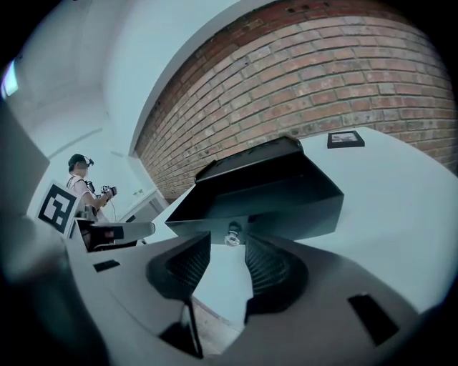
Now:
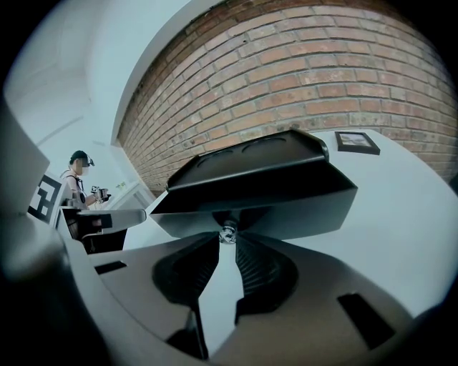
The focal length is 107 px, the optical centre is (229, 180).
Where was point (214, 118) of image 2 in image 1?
[225, 130]
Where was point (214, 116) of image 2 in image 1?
[225, 129]
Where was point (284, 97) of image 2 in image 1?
[283, 109]
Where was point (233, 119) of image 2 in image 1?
[241, 130]
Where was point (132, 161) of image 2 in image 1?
[148, 171]
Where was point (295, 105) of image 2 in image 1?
[292, 115]
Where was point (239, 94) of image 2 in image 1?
[245, 109]
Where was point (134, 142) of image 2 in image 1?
[152, 153]
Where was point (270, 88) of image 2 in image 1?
[270, 102]
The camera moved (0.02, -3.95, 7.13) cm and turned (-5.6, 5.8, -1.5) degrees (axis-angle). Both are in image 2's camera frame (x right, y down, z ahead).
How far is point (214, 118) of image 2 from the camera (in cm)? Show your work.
Same point in image 1: (225, 130)
Lens distortion: too large to triangulate
Depth by eye ≈ 49.0 cm
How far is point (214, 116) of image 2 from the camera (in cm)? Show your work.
Same point in image 1: (225, 129)
Lens distortion: too large to triangulate
Depth by eye ≈ 48.3 cm
